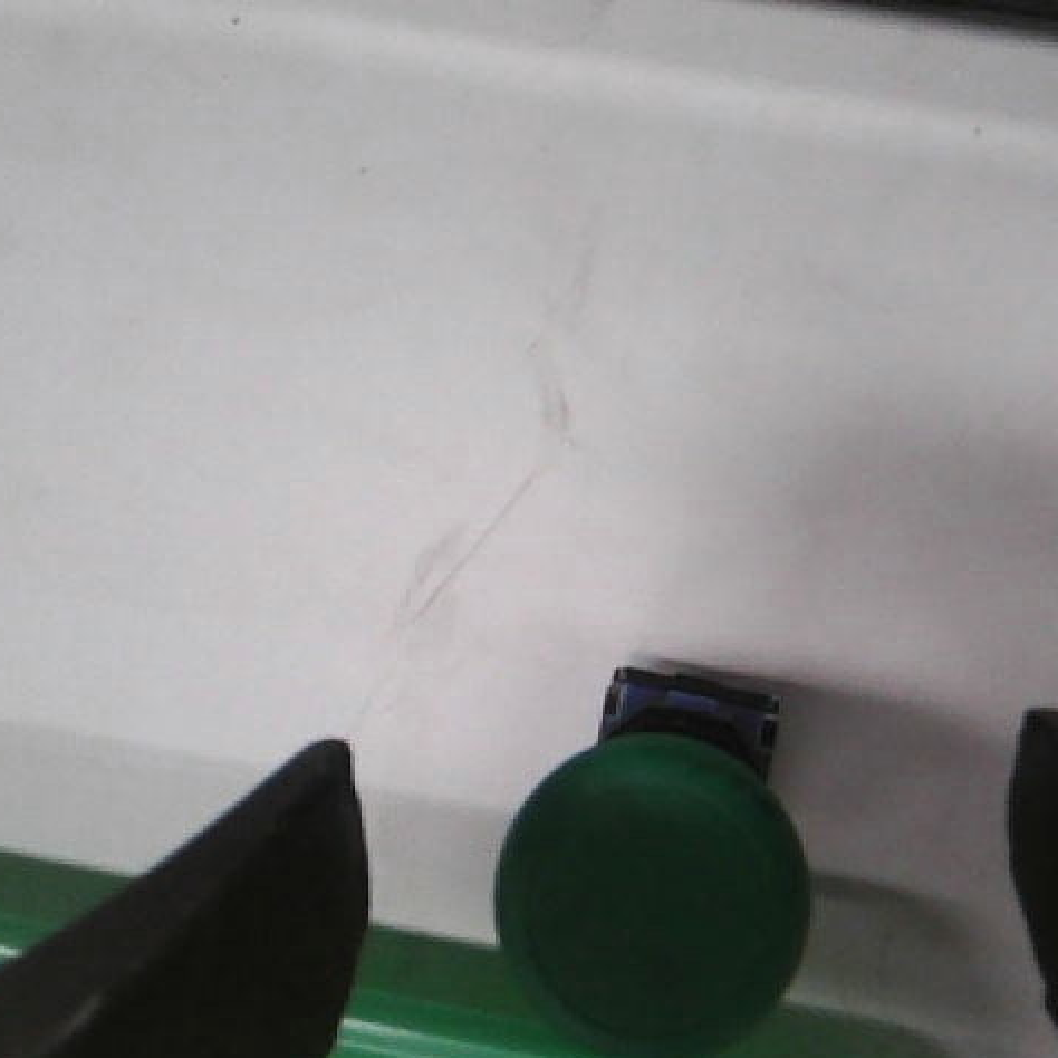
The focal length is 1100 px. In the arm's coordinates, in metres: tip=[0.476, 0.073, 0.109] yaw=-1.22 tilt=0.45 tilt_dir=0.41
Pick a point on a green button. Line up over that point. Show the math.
Green button: pixel (650, 882)
Where the gripper would land: (707, 784)
Gap right in the image ≈ -0.007 m
Gap up in the image ≈ -0.011 m
Image right, in the arm's axes = (cos(yaw), sin(yaw)) = (cos(-1.22), sin(-1.22)) = (0.344, -0.939)
Image up, in the arm's axes = (-sin(yaw), cos(yaw)) = (0.939, 0.344)
Move = gap right · image right + gap up · image up = -0.007 · (0.344, -0.939) + (-0.011) · (0.939, 0.344) = (-0.013, 0.003) m
Target = tip + move = (0.476, 0.073) + (-0.013, 0.003) = (0.463, 0.076) m
Distance to move = √((-0.013)² + 0.003²) = 0.013 m
Lined up before moving (within 0.02 m)? 0.013 < 0.02, so yes
